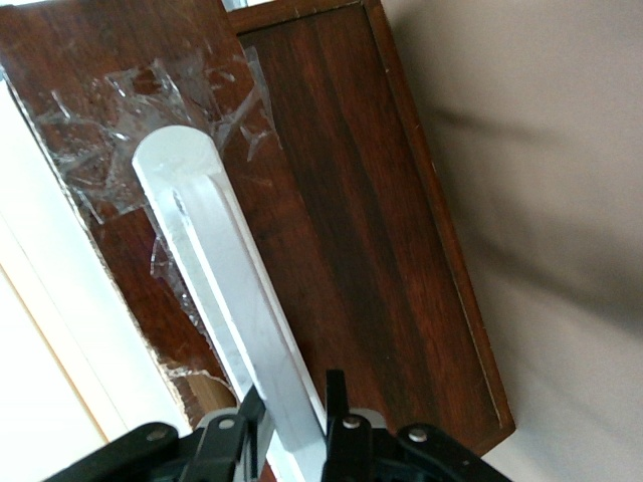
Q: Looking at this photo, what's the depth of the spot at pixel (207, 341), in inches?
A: approximately 6.2 inches
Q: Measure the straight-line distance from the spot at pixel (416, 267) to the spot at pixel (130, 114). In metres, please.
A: approximately 0.197 metres
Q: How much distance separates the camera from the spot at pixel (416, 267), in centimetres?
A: approximately 26.9 centimetres
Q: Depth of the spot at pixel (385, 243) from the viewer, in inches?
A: approximately 10.2 inches
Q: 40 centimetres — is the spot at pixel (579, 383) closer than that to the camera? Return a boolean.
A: true
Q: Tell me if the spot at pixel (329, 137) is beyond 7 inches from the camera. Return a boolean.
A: true
